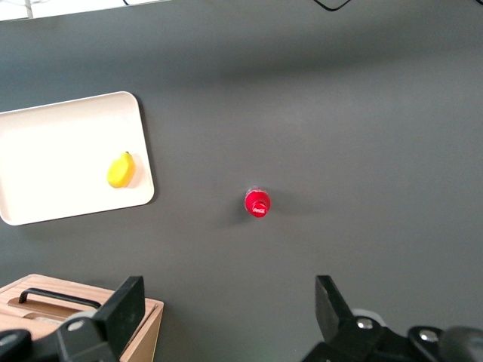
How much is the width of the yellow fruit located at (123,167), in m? 0.053 metres
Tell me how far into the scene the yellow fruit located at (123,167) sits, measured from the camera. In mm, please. 656 millimetres
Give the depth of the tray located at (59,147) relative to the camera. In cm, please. 68.3 centimetres
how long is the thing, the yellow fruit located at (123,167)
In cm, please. 8.4 centimetres
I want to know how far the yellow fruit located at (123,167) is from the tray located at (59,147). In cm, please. 17.4 centimetres
